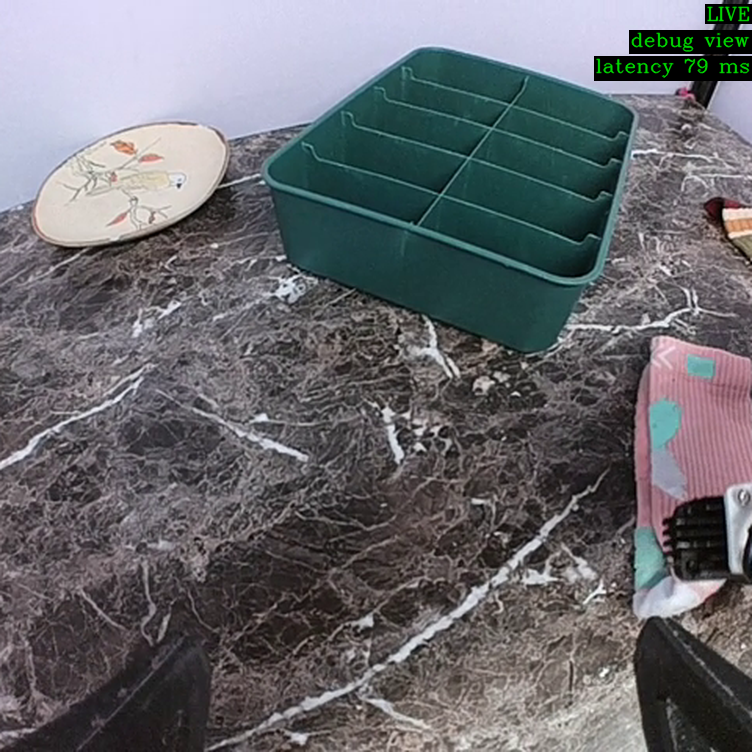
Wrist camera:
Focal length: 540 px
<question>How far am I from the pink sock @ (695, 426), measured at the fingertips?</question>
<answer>About 29.1 cm</answer>
